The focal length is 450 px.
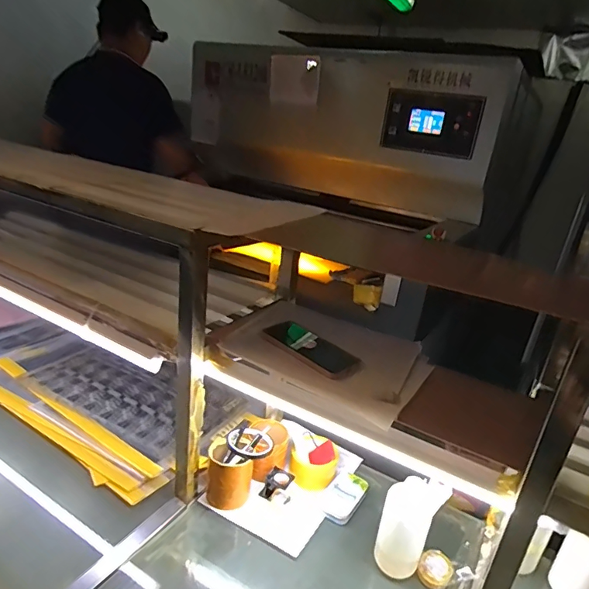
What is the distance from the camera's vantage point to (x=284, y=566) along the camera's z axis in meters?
0.723

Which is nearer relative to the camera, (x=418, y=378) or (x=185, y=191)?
(x=418, y=378)

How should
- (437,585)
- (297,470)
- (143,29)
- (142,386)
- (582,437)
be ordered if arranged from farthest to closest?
1. (143,29)
2. (142,386)
3. (297,470)
4. (437,585)
5. (582,437)

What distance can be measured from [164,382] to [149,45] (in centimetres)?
154.6

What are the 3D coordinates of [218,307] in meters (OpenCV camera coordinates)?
(-0.145, 0.025, 0.852)

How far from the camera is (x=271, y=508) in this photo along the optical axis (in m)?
0.833

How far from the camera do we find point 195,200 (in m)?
1.149

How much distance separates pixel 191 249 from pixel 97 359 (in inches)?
31.57

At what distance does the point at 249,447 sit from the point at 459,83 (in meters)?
2.025

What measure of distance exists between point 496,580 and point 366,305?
1419mm

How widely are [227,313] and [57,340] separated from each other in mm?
770

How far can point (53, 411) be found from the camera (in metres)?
1.042

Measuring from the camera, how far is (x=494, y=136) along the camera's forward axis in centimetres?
214.6

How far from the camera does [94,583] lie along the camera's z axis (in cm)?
67.1

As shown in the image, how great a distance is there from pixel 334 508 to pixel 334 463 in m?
0.089

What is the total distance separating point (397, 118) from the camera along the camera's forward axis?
2.292 m

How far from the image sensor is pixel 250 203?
3.806ft

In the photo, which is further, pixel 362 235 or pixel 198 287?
pixel 362 235

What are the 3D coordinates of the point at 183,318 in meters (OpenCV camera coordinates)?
(-0.174, 0.039, 0.704)

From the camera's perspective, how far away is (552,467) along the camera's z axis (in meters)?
0.468

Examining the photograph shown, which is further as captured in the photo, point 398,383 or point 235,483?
point 235,483

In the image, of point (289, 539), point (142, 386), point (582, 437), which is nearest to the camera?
point (582, 437)

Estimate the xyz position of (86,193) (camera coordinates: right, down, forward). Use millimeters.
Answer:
(-422, -204, 926)
